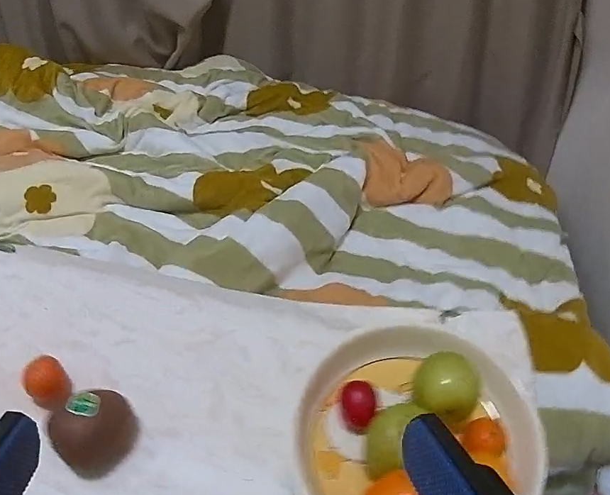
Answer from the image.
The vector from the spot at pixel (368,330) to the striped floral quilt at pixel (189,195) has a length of 521 mm.
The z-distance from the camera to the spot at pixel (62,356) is 311 mm.
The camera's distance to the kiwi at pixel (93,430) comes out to 236 mm.
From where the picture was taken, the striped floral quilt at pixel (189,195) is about 759 mm away.
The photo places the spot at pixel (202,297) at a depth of 383 mm.
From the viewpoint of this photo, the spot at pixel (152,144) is 882 mm away.
